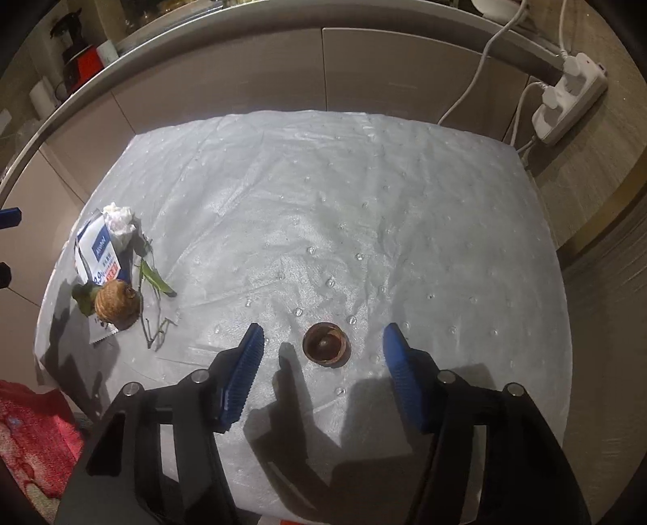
Q1. How far is pixel (238, 401) away from pixel (441, 160)? Use metres.
A1. roughly 0.251 m

Q2. How far is pixel (445, 159) away from pixel (172, 353)? Use metres.
A2. roughly 0.288 m

Q3. How far is pixel (510, 128) away from pixel (517, 223)? Use metres.
A3. roughly 0.228 m

Q4. Give me the range from the camera to pixel (172, 353). Use metres.
A4. roughly 0.142 m

